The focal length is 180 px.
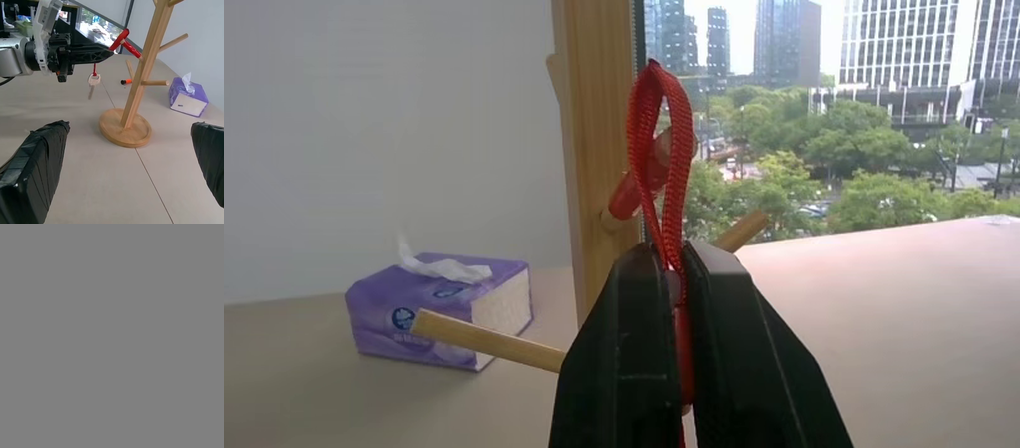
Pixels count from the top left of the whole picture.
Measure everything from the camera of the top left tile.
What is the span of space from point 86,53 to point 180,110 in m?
0.369

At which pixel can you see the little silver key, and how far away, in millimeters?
(93, 80), 411 millimeters

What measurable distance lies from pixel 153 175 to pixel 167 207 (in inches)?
2.45

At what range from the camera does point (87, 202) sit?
0.915 feet

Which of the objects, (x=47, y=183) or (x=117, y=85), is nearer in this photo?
(x=47, y=183)

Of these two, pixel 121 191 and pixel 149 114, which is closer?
pixel 121 191

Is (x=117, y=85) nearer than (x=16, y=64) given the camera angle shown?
No

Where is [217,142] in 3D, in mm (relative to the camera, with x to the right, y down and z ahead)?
(45, 13, 78)

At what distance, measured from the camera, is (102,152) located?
1.208 ft

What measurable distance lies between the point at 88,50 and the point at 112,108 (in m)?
0.221

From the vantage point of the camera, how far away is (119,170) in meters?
0.340

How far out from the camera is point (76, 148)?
361 mm

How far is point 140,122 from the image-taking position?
1.473ft

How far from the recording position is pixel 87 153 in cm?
35.8

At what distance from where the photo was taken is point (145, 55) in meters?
0.337

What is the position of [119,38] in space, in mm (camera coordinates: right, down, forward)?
(13, -120, 296)

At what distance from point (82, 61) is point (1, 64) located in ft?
0.420

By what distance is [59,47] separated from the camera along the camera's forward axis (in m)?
0.291
